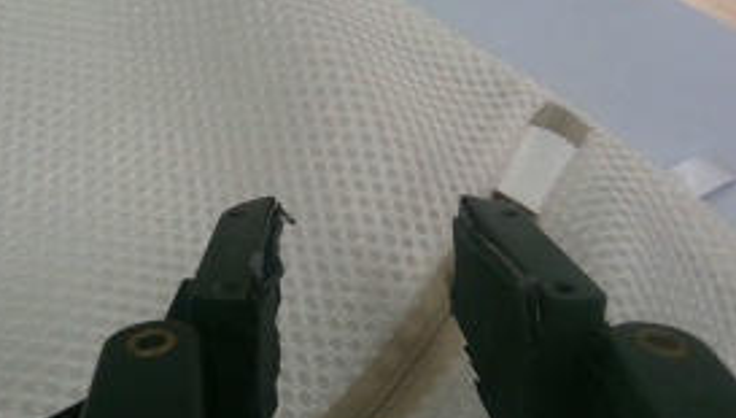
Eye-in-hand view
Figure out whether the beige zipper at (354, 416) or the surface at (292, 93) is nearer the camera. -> beige zipper at (354, 416)
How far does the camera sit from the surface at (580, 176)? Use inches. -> 6.2
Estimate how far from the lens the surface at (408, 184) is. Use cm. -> 14.3
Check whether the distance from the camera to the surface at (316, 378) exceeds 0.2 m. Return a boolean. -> false
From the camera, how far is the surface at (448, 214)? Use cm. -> 14.3
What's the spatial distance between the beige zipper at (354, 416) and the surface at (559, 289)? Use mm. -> 58
